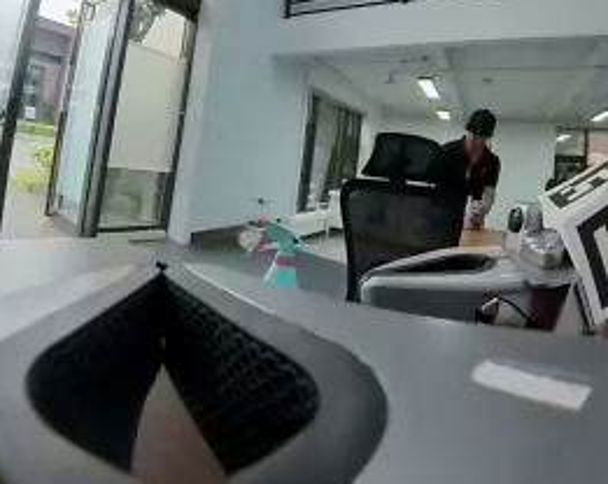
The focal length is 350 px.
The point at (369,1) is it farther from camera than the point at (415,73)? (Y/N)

N

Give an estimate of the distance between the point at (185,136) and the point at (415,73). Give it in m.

3.29 m

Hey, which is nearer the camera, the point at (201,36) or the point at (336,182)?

The point at (201,36)

